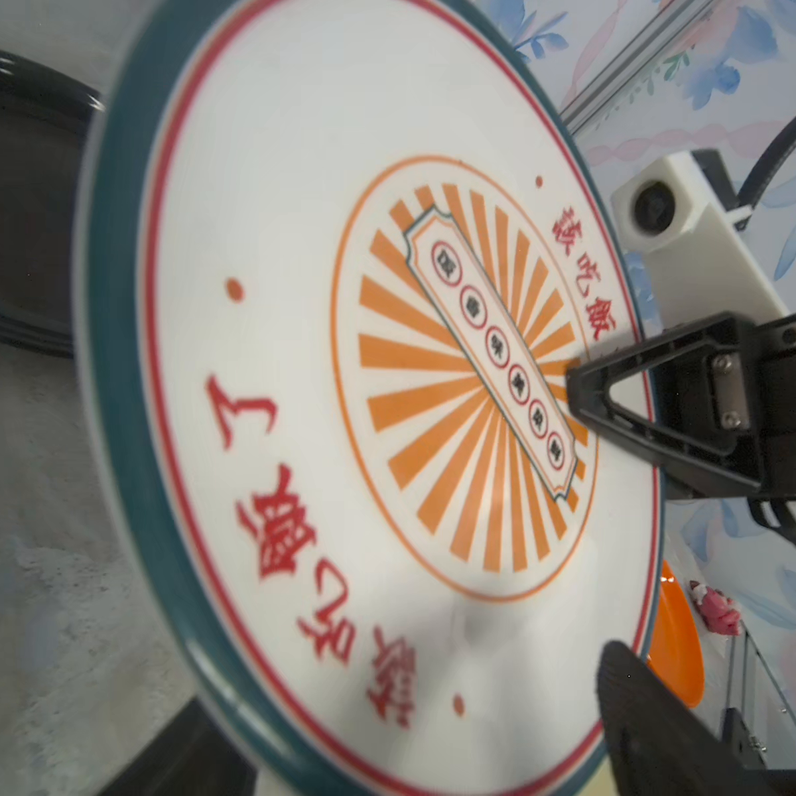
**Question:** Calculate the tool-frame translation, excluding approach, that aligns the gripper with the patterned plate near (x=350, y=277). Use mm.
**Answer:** left: 16mm, up: 71mm

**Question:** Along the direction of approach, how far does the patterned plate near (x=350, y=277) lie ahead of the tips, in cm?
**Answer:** 1.9cm

